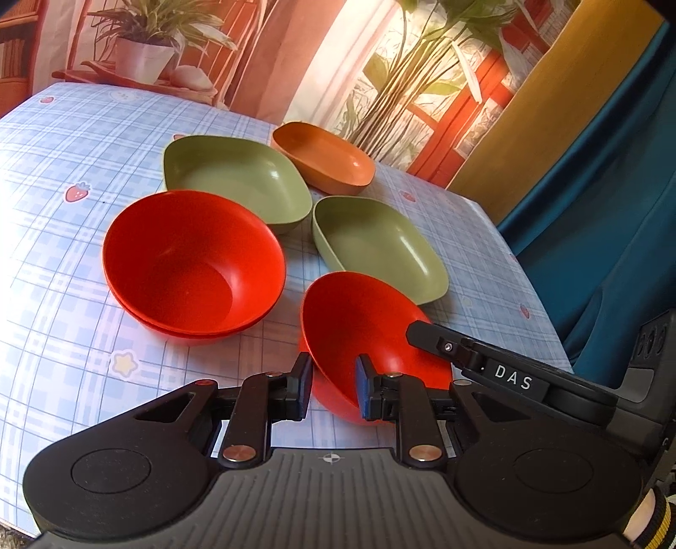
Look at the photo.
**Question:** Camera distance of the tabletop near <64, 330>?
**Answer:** The tabletop near <64, 330> sits about 151mm away.

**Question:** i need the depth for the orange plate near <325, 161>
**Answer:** The orange plate near <325, 161> sits about 444mm away.

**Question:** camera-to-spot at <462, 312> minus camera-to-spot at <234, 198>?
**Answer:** Looks like 60mm.

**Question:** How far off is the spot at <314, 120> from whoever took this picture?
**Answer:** The spot at <314, 120> sits about 569mm away.

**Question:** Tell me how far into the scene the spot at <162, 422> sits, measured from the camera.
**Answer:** Depth: 65mm.

